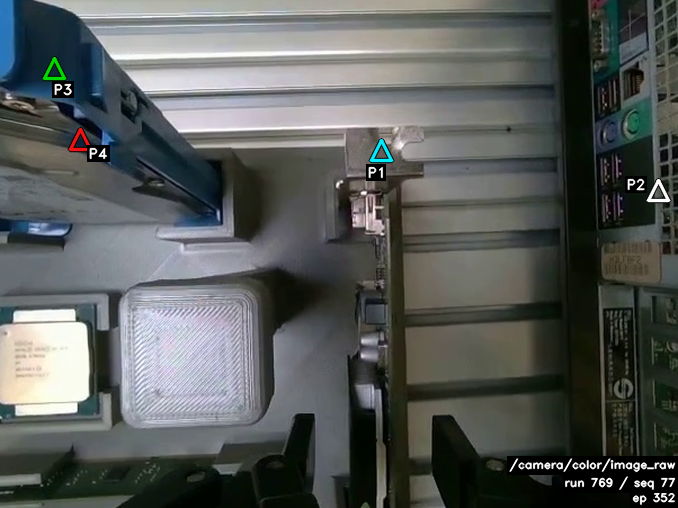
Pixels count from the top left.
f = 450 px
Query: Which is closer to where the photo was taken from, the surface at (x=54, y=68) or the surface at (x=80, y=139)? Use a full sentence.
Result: Of the surface at (x=54, y=68) and the surface at (x=80, y=139), the camera is closer to the surface at (x=54, y=68).
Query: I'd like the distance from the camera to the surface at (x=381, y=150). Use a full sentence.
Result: Relative to the camera, the surface at (x=381, y=150) sits at a depth of 10.7 cm.
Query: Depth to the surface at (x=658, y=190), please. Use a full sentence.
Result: From where the picture was taken, the surface at (x=658, y=190) is about 18.0 cm away.
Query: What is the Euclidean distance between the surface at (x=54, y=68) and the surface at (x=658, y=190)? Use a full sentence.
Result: The estimated distance from the surface at (x=658, y=190) to the surface at (x=54, y=68) is 20.8 cm.
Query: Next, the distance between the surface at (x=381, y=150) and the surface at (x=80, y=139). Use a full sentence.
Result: The vector from the surface at (x=381, y=150) to the surface at (x=80, y=139) has a length of 6.7 cm.
